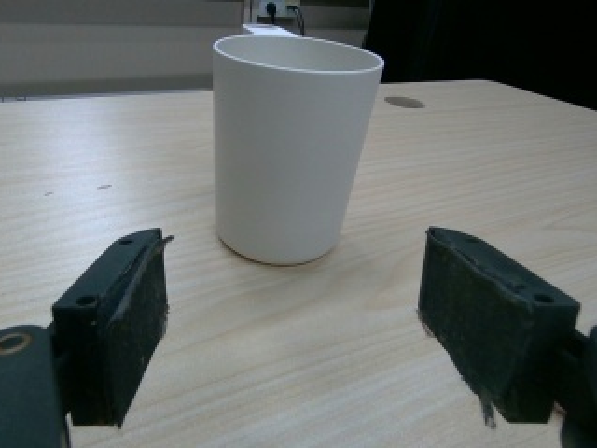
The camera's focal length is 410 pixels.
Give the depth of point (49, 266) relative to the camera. Close to 185 millimetres.
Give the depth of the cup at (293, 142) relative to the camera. Close to 166 millimetres.
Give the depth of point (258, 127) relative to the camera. Close to 164 millimetres.
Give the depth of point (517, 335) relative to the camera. Close to 72 millimetres.
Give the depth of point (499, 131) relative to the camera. Close to 442 millimetres.
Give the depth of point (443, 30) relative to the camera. Close to 1346 millimetres.
